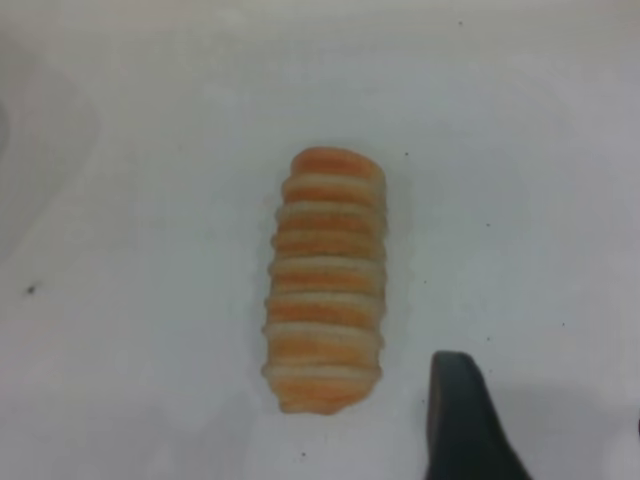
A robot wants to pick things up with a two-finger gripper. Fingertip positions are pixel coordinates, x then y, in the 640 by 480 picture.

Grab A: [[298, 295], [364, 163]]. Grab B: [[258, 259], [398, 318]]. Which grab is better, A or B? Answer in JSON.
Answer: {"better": "B", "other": "finger_hits_object"}

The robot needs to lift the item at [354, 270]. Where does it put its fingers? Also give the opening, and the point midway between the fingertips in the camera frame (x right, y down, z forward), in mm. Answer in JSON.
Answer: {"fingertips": [[252, 277], [406, 286]], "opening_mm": 86, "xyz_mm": [8, 21, 339]}

